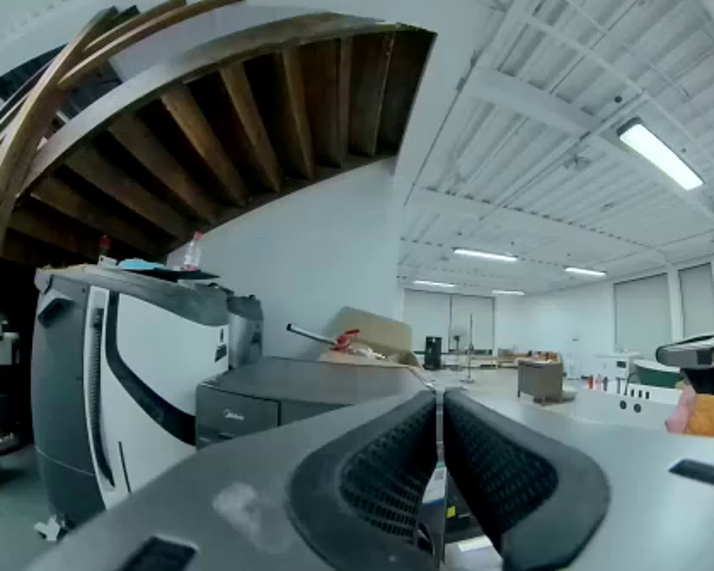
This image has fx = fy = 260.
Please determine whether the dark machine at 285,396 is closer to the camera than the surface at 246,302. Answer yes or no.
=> yes
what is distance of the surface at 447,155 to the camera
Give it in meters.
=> about 2.053m
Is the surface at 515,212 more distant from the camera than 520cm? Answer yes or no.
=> no
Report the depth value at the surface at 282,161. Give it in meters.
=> about 1.769m
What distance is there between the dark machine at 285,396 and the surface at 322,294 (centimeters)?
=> about 145.4cm
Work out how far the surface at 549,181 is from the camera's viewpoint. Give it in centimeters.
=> about 194.8cm
